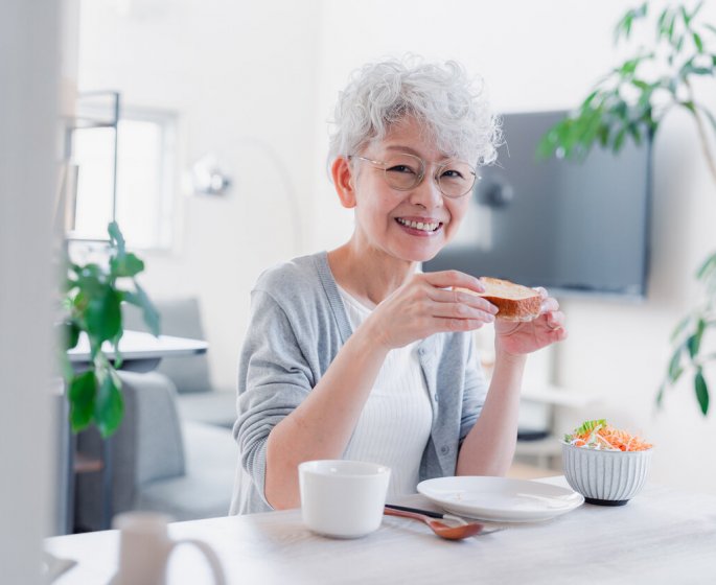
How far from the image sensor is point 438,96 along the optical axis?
1560mm

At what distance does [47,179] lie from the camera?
0.51 m

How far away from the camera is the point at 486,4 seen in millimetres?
4742

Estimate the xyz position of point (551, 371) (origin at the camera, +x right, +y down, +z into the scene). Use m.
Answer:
(0.88, 0.36, 4.35)

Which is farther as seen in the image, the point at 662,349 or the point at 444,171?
the point at 662,349

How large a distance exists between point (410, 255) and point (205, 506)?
176 cm

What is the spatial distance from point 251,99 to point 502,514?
4.69 meters

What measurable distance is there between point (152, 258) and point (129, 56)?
1084 millimetres

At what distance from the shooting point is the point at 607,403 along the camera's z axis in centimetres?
413

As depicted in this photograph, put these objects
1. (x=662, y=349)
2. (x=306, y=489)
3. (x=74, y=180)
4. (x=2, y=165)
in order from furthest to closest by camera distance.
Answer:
(x=662, y=349) → (x=74, y=180) → (x=306, y=489) → (x=2, y=165)

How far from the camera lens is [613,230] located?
4.00m

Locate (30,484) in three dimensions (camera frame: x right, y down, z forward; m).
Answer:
(-0.18, 0.10, 0.52)

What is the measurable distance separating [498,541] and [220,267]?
448 cm

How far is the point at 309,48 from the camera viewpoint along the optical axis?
5.83 m

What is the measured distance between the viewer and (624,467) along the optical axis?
4.25 feet

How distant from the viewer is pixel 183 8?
523 cm

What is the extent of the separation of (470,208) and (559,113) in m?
0.65

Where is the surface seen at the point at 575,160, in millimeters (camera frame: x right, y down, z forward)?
(938, -571, 4105)

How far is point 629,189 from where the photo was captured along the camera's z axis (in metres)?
3.93

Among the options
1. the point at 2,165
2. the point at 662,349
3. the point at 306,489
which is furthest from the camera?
the point at 662,349

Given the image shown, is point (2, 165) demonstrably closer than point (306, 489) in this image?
Yes

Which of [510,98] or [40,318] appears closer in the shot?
[40,318]

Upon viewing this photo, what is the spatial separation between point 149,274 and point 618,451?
423 cm
